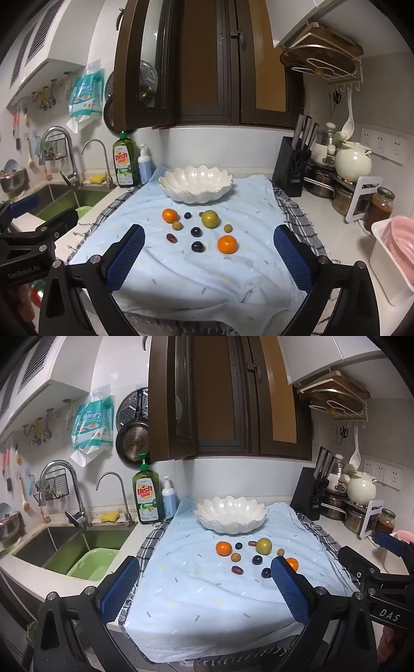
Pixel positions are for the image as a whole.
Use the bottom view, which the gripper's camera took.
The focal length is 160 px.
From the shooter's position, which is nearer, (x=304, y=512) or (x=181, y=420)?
(x=181, y=420)

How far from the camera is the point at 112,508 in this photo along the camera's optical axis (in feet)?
2.43

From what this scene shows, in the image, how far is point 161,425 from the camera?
0.37 metres

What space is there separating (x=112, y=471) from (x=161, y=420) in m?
0.46

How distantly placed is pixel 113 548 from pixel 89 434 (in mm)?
566

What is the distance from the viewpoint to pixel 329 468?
0.50 metres

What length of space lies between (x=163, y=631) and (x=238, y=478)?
668 millimetres

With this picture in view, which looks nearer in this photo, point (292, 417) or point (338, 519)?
point (338, 519)

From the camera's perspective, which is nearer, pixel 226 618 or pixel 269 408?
pixel 226 618

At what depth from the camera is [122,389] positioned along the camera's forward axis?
51.2cm

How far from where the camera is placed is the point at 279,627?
0.21 m

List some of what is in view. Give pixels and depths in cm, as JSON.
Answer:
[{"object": "sink", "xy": [77, 543], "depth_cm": 60.4}]

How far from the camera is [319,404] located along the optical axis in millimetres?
459

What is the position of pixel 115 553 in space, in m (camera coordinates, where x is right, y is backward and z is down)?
(-0.433, -0.658, 0.201)

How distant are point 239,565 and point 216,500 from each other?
0.38 metres

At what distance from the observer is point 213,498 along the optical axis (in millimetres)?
727

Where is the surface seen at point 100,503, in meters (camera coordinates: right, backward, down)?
(-0.570, -0.727, -0.044)

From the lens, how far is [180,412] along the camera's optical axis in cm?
57.0
